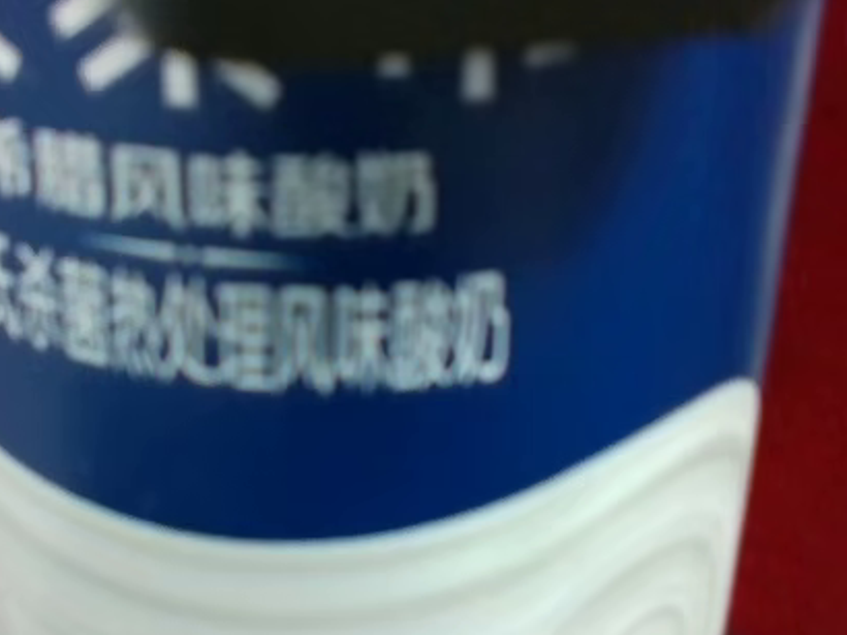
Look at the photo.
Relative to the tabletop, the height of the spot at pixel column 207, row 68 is 0.310 m.
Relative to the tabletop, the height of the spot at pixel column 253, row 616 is 0.297 m.
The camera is 0.360 m above the tabletop.
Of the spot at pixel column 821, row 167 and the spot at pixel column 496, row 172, the spot at pixel column 821, row 167 is lower.
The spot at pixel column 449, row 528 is 0.298 m above the tabletop.
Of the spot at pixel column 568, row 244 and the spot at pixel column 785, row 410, the spot at pixel column 568, row 244 is higher.
